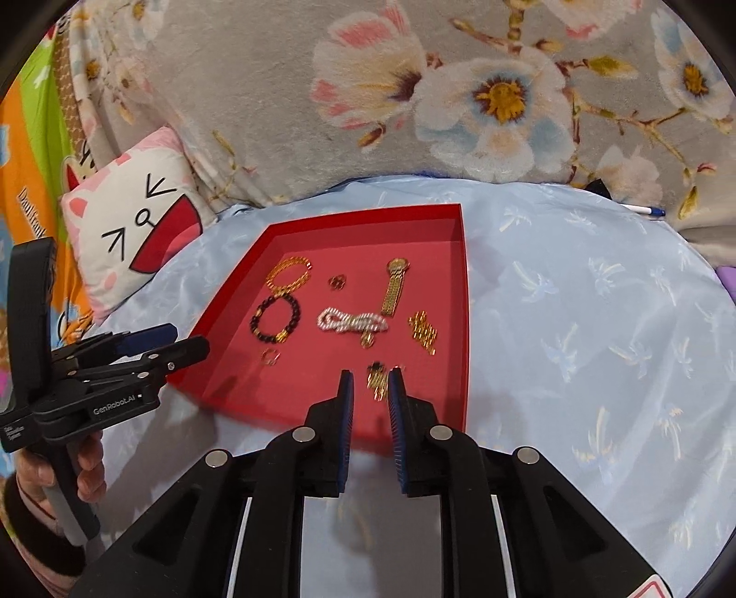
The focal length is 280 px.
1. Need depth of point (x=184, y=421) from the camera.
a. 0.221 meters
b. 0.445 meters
a
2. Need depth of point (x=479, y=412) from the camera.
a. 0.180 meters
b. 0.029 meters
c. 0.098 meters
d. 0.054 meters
a
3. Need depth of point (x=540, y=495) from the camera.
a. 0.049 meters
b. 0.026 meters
a
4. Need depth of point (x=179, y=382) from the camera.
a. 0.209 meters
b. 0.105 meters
a
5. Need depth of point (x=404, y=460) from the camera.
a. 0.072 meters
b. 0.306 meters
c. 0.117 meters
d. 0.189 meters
a
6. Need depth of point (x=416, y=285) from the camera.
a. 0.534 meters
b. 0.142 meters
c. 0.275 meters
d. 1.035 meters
c
